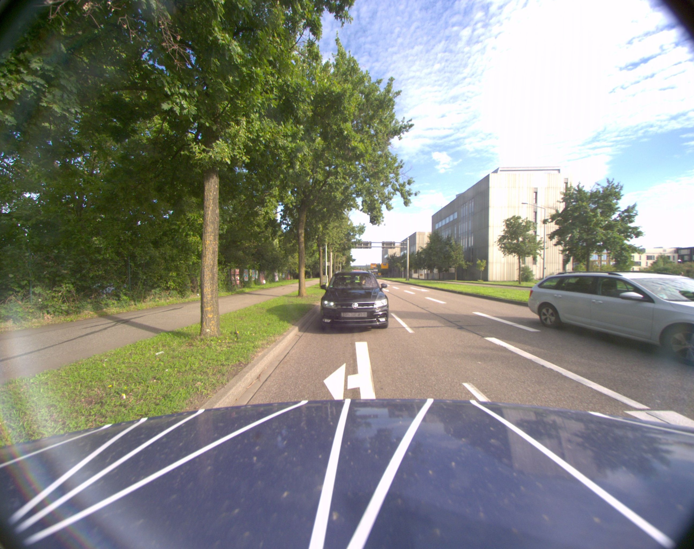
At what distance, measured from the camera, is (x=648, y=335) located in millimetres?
4175

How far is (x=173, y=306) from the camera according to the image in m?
10.5

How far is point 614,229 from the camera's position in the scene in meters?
22.0

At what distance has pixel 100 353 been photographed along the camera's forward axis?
15.8 ft

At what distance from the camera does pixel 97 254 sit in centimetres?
864

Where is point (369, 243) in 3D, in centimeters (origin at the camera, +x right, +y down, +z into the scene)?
(345, -549, 3987)

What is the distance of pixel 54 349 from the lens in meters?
4.86

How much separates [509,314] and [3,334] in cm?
1466

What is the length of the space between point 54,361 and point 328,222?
610 inches

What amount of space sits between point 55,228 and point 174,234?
3.44 metres

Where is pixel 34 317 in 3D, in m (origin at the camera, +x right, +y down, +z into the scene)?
(-7.64, 0.98, 5.92)

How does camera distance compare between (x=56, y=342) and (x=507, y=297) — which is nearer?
(x=56, y=342)

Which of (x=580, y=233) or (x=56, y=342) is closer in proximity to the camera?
(x=56, y=342)

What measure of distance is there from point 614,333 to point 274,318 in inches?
339

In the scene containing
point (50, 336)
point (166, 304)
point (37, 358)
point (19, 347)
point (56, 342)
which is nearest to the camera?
point (37, 358)

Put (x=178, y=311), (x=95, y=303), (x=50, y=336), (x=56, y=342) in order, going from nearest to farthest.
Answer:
(x=56, y=342) < (x=50, y=336) < (x=95, y=303) < (x=178, y=311)

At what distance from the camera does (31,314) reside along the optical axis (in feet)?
20.1

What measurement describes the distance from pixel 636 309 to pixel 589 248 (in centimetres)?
2504

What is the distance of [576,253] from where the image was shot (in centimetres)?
2637

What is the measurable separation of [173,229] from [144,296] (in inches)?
117

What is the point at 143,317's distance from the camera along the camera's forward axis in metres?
8.15

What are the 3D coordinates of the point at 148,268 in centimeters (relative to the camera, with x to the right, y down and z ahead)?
(-828, -35, 1008)

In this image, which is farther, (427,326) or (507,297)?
(507,297)
